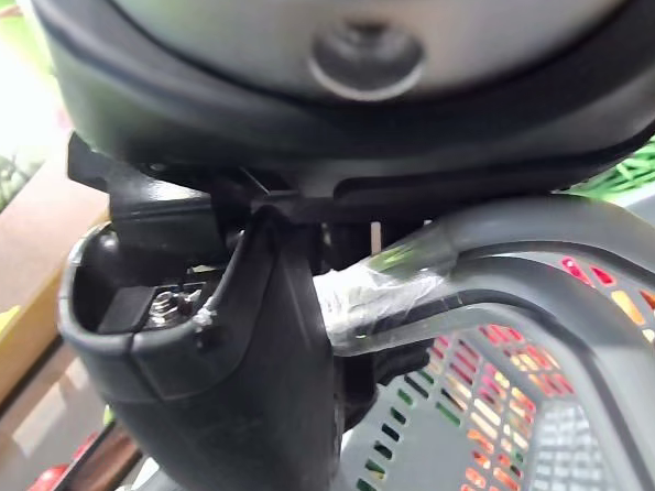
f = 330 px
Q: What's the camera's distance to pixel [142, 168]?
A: It's roughly 6.4 centimeters from the lens.
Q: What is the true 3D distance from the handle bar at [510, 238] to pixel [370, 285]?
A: Looks like 3.2 centimeters.
